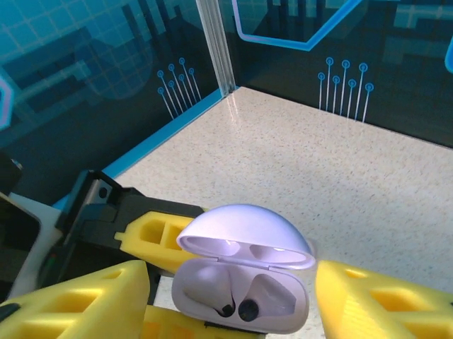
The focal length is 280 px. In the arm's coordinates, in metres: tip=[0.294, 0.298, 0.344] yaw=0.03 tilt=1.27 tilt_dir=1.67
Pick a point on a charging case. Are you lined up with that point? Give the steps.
Charging case: pixel (241, 311)
Spot straight below the gripper: (239, 292)
Error right in the image ~ 0.000 m
Error up in the image ~ -0.005 m
Image right, in the arm's axes = (cos(yaw), sin(yaw)) = (cos(0.03), sin(0.03)) = (1.000, 0.030)
Image up, in the arm's axes = (-sin(yaw), cos(yaw)) = (-0.030, 1.000)
Move = error right * image right + error up * image up = 0.000 * (1.000, 0.030) + (-0.005) * (-0.030, 1.000) = (0.000, -0.005) m
New position = tip + move = (0.294, 0.298) + (0.000, -0.005) = (0.294, 0.293) m
Distance to move = sqrt(0.000**2 + (-0.005)**2) = 0.005 m
Lined up (within 0.02 m)? 0.005 < 0.02, so yes
